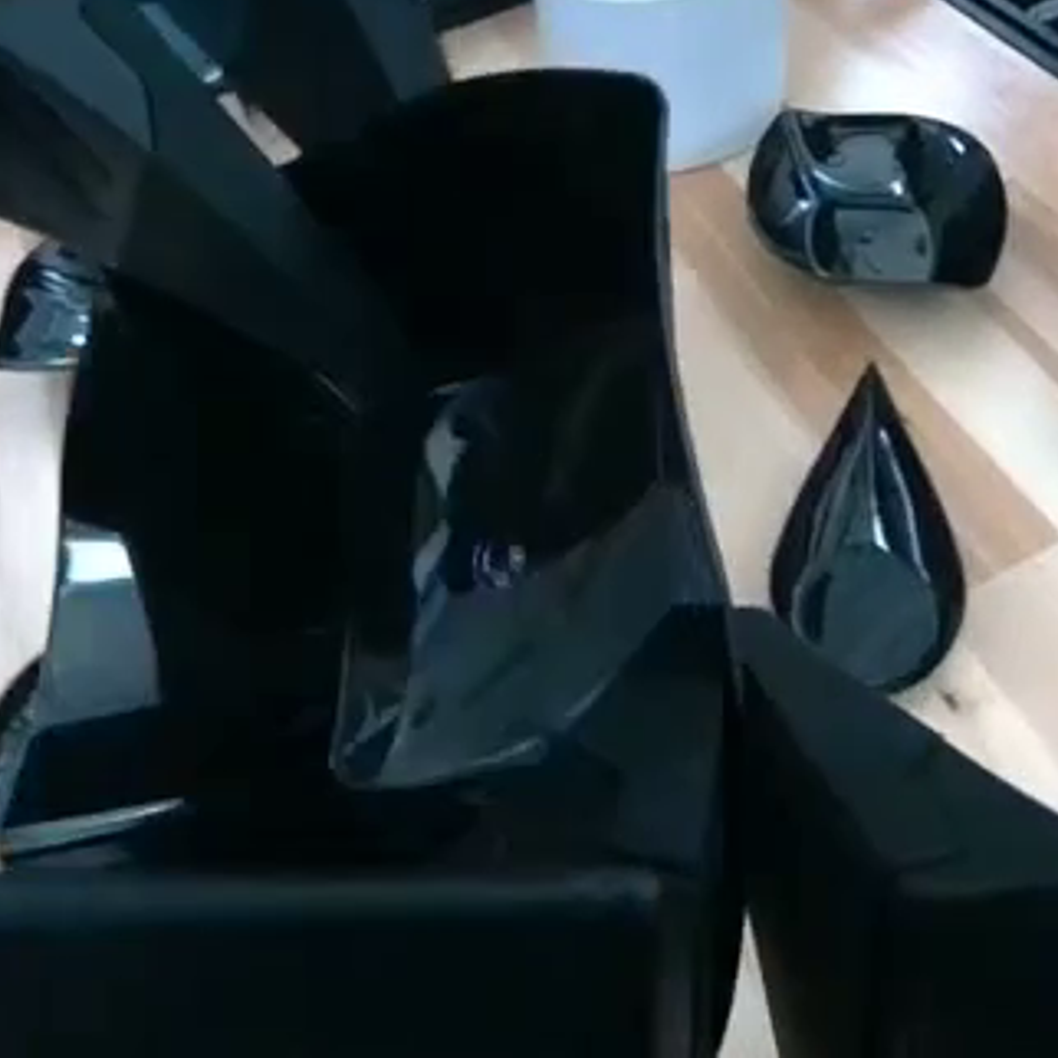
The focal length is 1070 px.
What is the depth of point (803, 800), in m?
0.074
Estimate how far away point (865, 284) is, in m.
0.367
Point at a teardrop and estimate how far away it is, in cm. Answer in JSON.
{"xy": [875, 533], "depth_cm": 29.1}
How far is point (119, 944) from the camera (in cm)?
3.5
